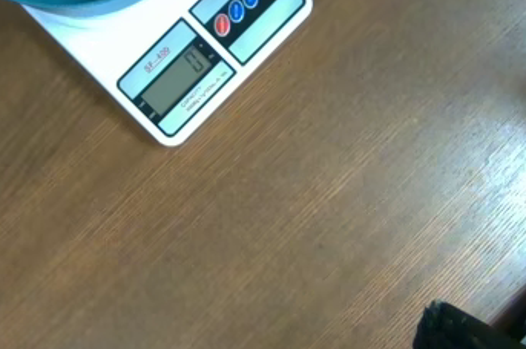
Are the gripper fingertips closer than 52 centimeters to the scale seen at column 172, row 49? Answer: Yes
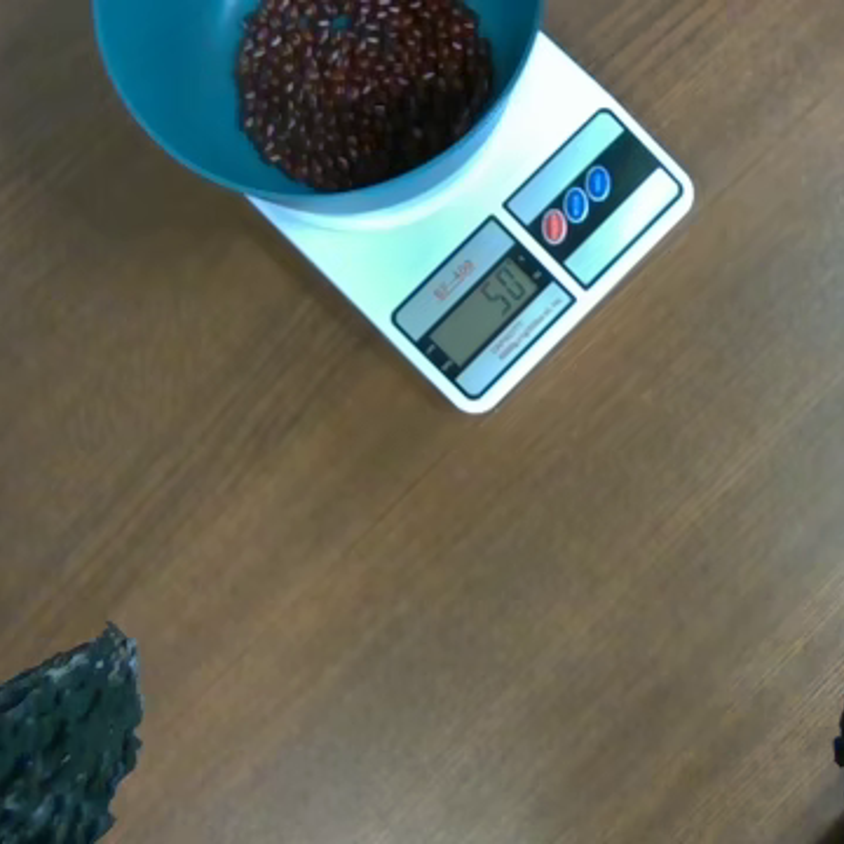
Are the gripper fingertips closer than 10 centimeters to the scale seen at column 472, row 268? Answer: No
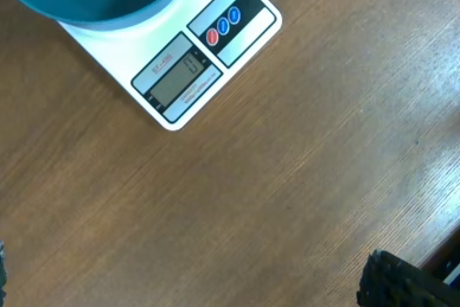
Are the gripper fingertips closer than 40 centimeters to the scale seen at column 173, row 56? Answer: Yes
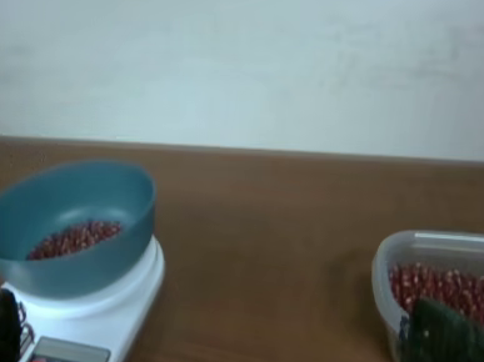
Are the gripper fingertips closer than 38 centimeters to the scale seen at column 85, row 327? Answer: Yes
